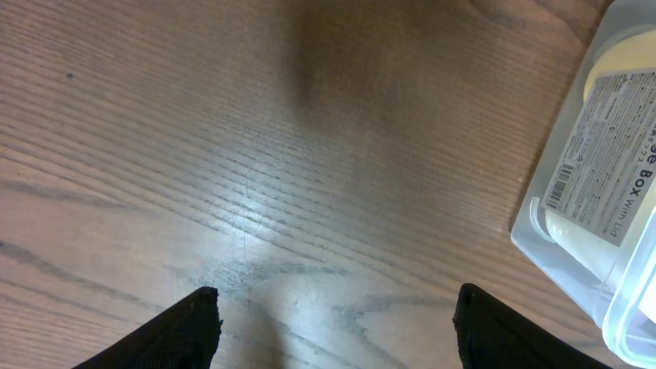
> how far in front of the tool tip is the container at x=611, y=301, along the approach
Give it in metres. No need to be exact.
roughly 0.04 m
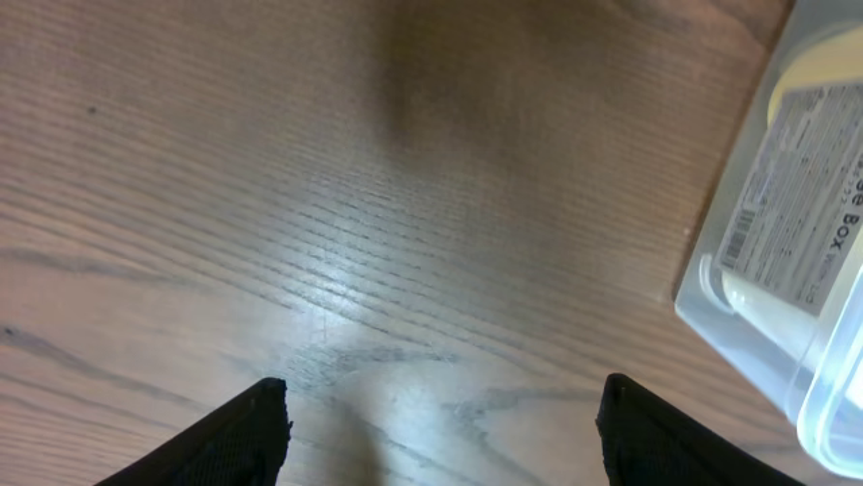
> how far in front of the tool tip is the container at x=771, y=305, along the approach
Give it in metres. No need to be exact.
roughly 0.07 m
